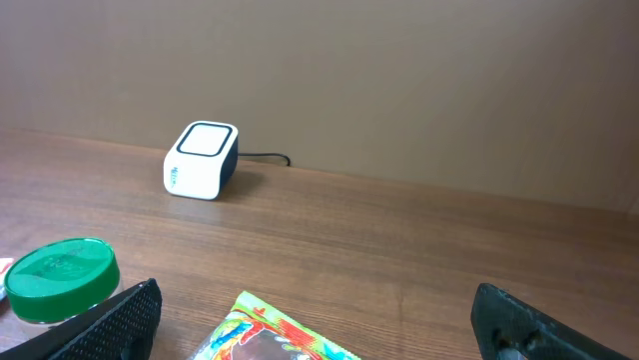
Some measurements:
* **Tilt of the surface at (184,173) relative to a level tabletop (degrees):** 80
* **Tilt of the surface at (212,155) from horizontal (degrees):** 20
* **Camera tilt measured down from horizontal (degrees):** 25
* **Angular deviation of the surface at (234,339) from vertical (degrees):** 70
